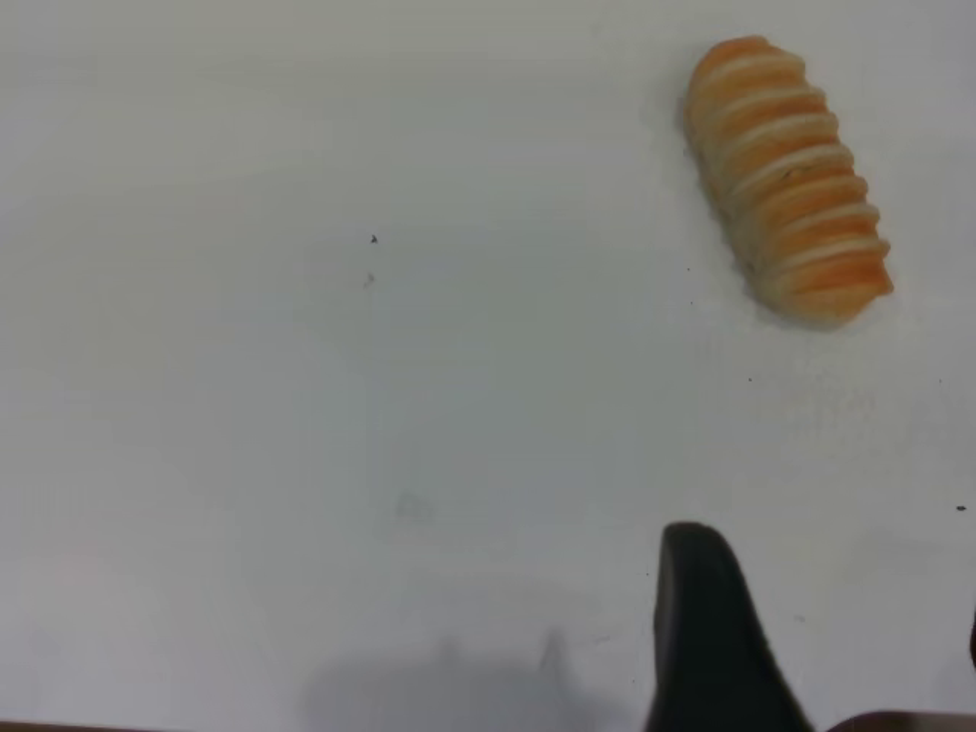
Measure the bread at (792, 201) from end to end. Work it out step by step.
Actual size ≈ 14.6 cm
Endpoints: (720, 43), (846, 319)
Size in the image = √((846 - 720)² + (319 - 43)²) = 303 px
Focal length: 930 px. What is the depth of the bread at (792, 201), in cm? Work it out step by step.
Distance = focal length · actual size / size in the image = 930 · 14.6 / 303 = 44.8 cm
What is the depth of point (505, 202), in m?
0.465
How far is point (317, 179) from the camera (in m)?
0.468
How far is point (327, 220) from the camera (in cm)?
46.1
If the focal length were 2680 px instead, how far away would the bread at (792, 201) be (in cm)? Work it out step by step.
Distance = focal length · actual size / size in the image = 2680 · 14.6 / 303 = 129.1 cm
